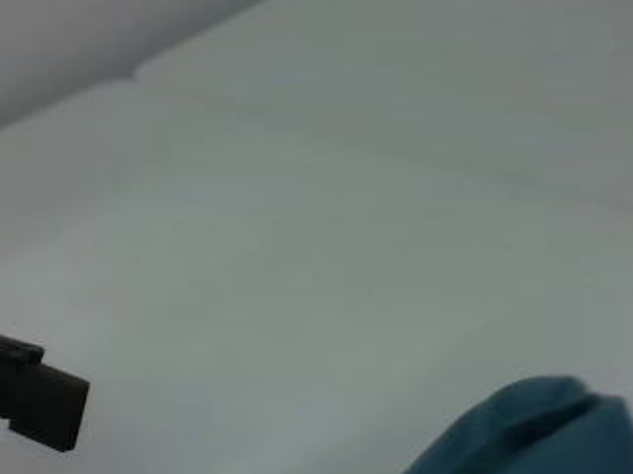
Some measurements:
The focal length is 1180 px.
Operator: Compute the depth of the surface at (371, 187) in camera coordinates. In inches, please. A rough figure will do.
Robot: 25 inches
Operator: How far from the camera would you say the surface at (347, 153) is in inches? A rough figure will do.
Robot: 27 inches
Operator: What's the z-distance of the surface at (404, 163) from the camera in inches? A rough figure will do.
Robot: 26 inches
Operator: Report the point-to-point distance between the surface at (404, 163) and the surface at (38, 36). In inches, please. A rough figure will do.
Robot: 16 inches
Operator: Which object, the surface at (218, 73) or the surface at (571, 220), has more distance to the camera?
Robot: the surface at (218, 73)
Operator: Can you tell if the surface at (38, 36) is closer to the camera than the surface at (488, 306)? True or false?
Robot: false
